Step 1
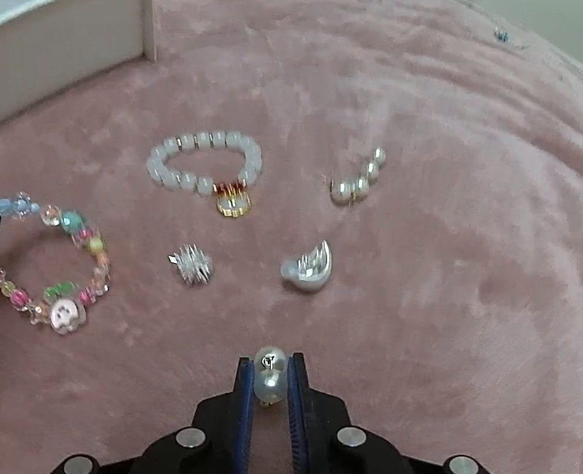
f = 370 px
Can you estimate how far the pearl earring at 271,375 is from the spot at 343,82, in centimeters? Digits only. 25.1
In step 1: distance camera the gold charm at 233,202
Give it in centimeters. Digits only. 19.9
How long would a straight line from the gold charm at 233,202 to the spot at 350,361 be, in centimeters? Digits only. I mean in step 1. 10.6
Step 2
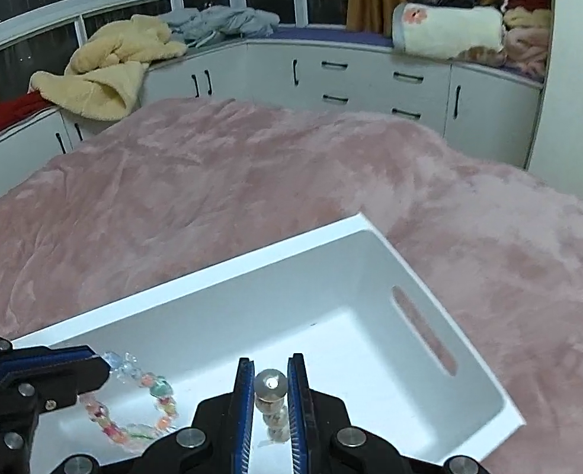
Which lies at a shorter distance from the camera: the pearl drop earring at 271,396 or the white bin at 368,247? pearl drop earring
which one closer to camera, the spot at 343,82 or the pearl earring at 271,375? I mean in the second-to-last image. pearl earring at 271,375
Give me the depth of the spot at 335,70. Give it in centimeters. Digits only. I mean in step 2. 155.3
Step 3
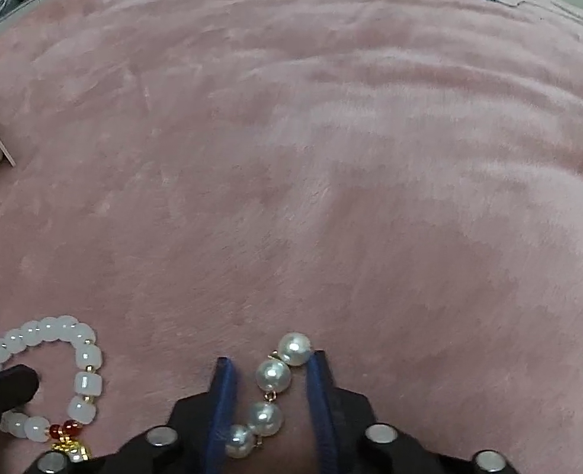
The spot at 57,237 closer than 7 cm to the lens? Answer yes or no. No.
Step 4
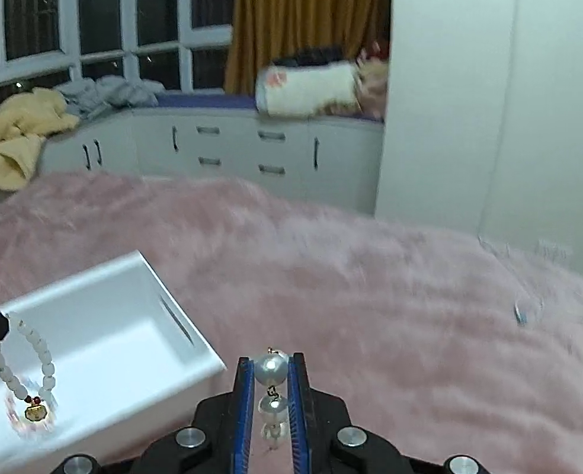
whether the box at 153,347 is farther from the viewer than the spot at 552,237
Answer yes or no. No.
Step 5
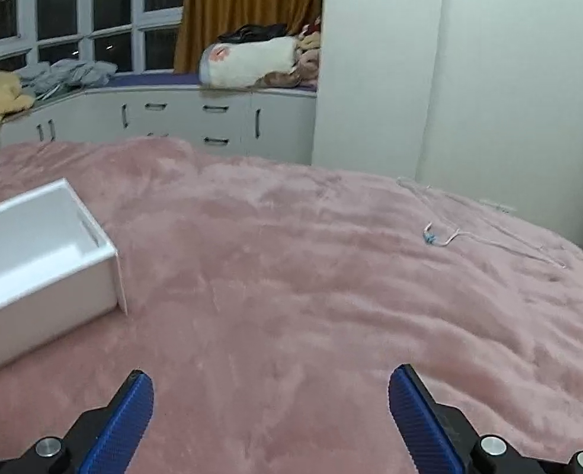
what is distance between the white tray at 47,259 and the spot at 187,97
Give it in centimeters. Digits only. 144.7
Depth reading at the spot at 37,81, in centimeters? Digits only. 165.1
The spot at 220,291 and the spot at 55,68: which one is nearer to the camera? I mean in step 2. spot at 220,291
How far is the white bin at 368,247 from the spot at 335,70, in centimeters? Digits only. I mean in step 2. 151.2
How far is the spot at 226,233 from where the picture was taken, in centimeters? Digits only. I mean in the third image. 14.1
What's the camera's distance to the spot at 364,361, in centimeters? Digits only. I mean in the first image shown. 14.8
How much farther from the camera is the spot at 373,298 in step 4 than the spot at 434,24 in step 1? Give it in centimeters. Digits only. 13.2
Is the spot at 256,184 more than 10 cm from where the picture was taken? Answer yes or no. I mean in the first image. Yes.
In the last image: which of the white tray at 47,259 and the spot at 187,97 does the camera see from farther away spot at 187,97
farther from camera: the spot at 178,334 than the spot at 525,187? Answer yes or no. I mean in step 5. No.
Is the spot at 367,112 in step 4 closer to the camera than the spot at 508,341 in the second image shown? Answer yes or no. No.
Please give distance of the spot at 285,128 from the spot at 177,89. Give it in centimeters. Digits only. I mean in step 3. 8.9
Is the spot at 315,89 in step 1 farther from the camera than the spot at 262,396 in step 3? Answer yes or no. Yes.
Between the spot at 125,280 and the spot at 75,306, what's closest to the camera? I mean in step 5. spot at 75,306
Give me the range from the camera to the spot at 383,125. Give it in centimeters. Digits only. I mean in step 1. 25.2
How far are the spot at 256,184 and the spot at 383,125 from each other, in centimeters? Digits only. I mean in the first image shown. 11.0
